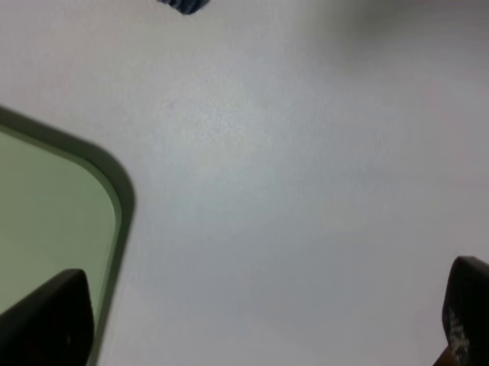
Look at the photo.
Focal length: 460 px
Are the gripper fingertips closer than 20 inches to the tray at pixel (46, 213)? yep
